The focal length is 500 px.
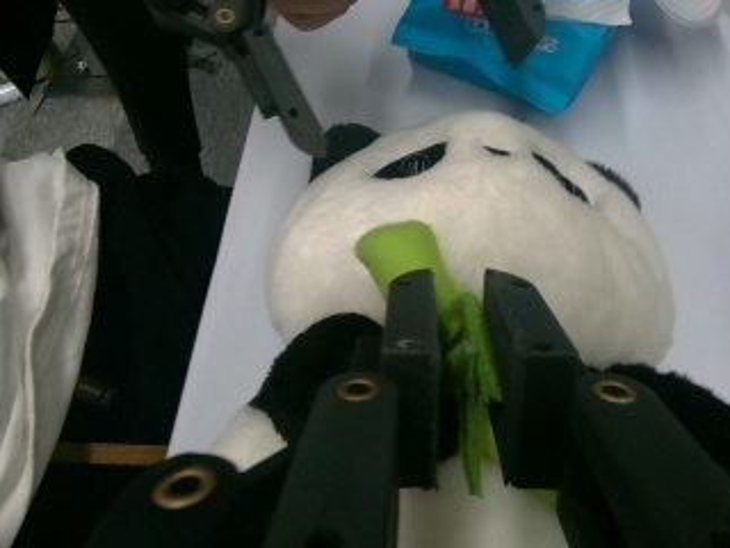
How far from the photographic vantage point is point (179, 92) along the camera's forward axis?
1.533 ft

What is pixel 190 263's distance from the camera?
34.6 centimetres

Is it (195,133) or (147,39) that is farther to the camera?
(195,133)

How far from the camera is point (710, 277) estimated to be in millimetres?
230

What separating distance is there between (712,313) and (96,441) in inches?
13.60

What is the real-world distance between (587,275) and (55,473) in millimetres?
311

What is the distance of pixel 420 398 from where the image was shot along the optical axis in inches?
2.85

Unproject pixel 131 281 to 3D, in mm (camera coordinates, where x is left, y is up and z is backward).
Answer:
(148, -5, -329)

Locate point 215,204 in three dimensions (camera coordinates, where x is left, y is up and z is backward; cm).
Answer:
(11.2, 5.3, -38.6)

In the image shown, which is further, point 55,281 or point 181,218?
point 181,218

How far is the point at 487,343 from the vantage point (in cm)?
8.9

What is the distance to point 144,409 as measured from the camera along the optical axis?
0.317m

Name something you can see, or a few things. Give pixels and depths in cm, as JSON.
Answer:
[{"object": "green bamboo shoot", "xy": [404, 245], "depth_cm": 11.3}]

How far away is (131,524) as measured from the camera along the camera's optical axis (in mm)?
53

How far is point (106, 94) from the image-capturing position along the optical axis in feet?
4.351

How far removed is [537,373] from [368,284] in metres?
0.058

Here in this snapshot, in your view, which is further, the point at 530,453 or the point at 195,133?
the point at 195,133

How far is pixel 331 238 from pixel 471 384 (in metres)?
0.059
